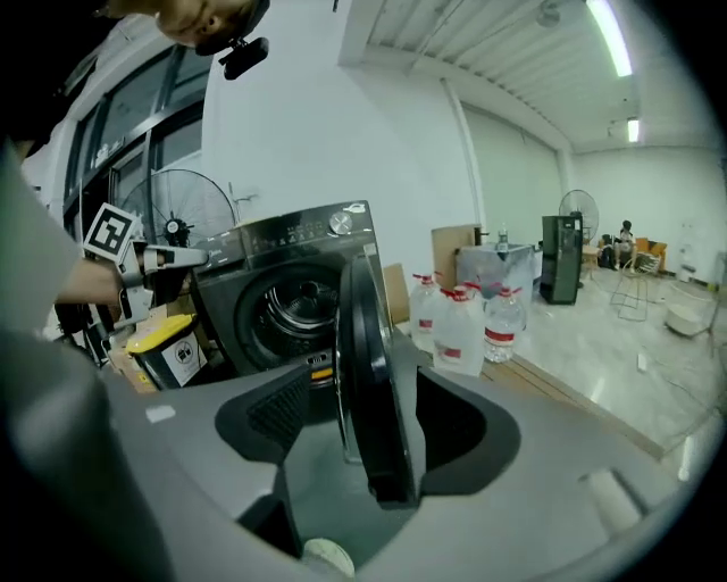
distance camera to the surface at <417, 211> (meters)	1.32
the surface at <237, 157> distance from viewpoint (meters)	0.89
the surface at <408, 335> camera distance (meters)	1.26
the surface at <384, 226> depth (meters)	1.28
